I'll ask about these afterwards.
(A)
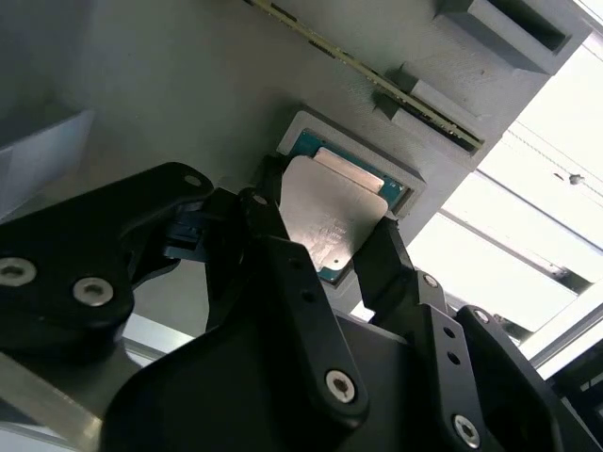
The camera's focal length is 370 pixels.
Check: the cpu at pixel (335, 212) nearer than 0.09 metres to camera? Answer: No
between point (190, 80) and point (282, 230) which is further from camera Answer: Point (190, 80)
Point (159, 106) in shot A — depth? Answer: 0.140 metres
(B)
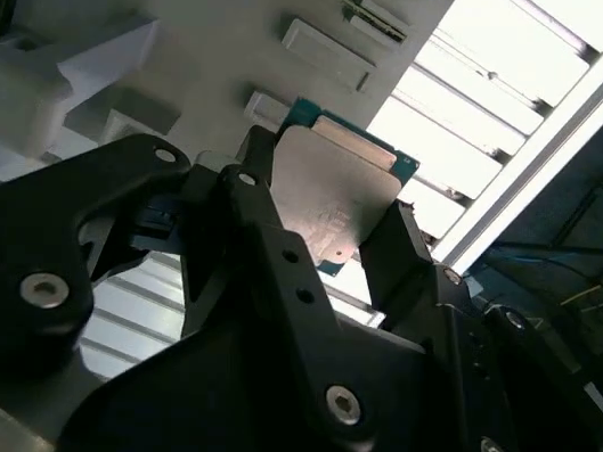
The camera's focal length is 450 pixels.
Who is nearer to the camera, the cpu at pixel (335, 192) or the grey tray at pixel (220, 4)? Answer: The cpu
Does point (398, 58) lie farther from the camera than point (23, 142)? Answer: Yes
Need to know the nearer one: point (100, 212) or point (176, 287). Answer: Point (100, 212)
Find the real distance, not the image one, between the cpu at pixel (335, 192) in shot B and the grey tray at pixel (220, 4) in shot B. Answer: 0.169 metres
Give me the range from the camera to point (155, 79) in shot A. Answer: 0.135 metres
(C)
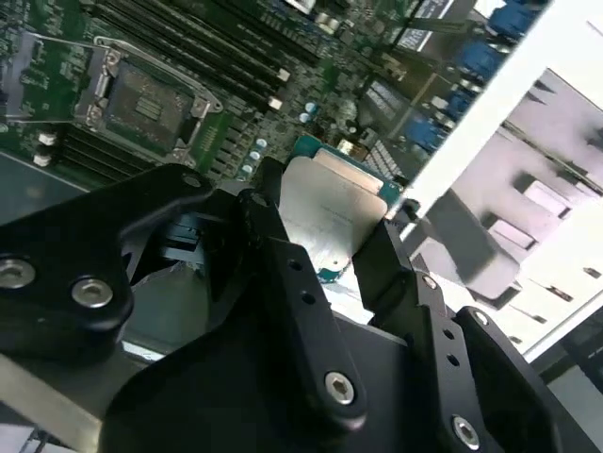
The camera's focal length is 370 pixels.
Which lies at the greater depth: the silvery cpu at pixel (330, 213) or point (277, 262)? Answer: The silvery cpu at pixel (330, 213)
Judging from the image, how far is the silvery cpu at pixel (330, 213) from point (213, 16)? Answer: 0.208 metres
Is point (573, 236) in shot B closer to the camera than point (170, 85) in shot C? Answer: No
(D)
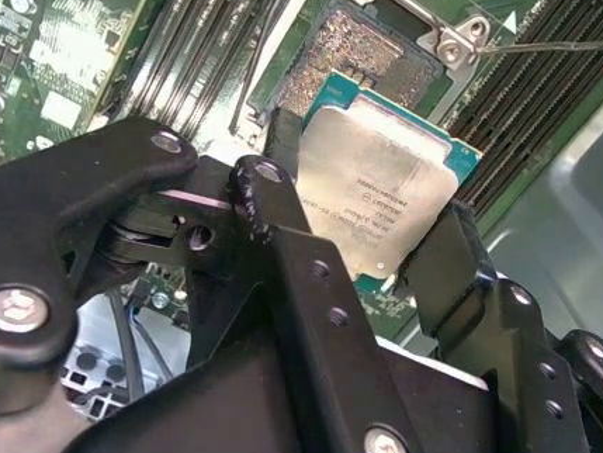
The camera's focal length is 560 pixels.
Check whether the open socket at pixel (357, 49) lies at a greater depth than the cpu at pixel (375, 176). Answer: Yes
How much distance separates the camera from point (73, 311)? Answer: 0.066 metres
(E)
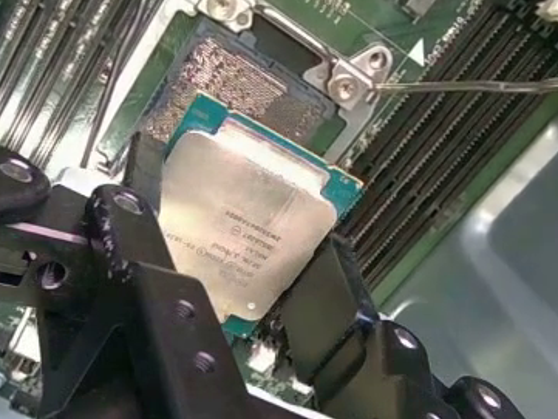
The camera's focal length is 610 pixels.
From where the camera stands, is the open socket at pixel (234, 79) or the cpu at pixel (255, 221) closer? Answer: The cpu
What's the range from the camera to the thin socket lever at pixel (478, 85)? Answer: 0.207 metres
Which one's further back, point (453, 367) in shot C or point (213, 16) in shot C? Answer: Point (213, 16) in shot C
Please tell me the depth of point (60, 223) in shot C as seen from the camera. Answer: 0.070 metres
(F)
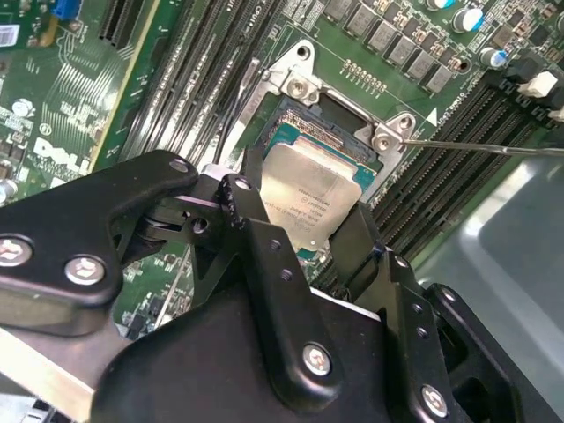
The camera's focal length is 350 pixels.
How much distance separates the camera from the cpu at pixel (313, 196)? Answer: 0.144 metres
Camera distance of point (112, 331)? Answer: 0.062 metres
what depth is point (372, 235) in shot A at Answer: 0.146 metres
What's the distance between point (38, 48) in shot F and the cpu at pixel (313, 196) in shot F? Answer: 0.129 metres
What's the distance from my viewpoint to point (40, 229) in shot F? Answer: 0.063 metres
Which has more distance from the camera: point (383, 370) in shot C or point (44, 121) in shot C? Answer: Point (44, 121) in shot C
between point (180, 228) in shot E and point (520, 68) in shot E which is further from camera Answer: Point (520, 68) in shot E
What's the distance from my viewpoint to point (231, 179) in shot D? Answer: 0.113 metres
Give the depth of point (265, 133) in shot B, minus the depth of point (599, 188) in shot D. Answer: -0.070 metres
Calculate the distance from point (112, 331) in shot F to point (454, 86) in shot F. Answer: 0.161 metres
